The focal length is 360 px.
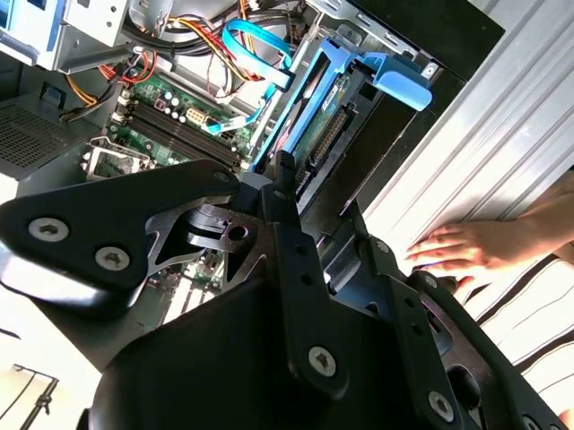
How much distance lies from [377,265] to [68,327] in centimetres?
8.6

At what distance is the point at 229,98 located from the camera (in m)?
0.393

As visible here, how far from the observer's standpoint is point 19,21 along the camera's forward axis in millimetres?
225

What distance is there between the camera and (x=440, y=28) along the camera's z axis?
217mm

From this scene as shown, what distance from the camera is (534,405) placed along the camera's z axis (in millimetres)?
85

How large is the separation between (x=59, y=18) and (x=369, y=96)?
21.8 centimetres

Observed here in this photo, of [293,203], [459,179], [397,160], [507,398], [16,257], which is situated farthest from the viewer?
[459,179]

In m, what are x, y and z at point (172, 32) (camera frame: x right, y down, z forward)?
(-0.109, -0.174, 0.339)

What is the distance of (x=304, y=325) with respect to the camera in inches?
2.79

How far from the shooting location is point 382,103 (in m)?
0.132

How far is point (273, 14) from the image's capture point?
1.002ft

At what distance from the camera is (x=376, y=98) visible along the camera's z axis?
0.132 m

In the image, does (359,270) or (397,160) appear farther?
(397,160)

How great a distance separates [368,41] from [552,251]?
0.432 meters

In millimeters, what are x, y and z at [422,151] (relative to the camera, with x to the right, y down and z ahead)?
(171, -77, 440)

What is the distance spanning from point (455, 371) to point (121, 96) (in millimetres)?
400

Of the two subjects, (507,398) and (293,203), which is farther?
(293,203)

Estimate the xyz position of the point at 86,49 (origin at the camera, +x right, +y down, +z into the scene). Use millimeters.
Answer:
(-158, -130, 279)

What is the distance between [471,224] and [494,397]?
0.435 metres

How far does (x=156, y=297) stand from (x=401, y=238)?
0.343 metres

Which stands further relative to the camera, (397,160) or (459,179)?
(459,179)

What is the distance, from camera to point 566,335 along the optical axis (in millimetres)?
562

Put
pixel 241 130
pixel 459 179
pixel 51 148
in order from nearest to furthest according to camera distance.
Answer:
1. pixel 51 148
2. pixel 241 130
3. pixel 459 179
